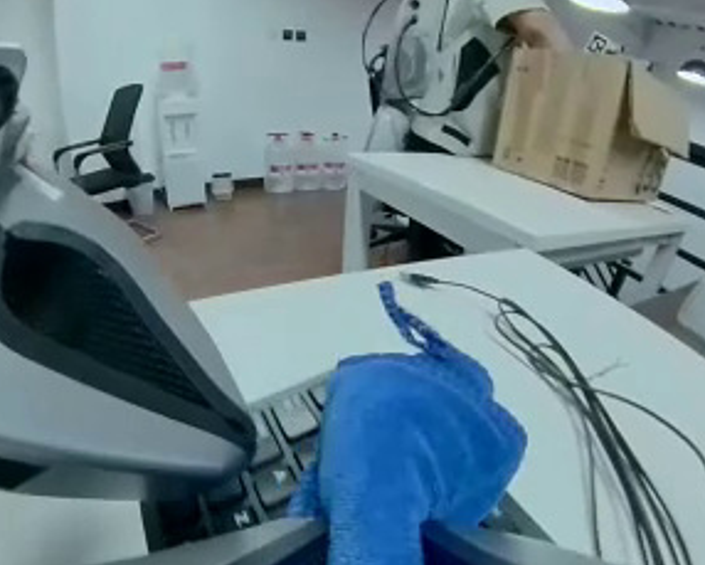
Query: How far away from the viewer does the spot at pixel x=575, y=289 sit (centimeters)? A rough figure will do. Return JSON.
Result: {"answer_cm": 34}
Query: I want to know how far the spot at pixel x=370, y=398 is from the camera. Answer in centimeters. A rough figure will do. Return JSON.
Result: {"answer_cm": 11}
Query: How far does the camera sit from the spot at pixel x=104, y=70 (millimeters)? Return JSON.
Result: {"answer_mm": 2458}
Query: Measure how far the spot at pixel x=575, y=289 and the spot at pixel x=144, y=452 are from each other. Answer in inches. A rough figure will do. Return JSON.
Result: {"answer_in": 15}
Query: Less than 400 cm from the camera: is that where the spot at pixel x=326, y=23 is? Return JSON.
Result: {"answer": true}
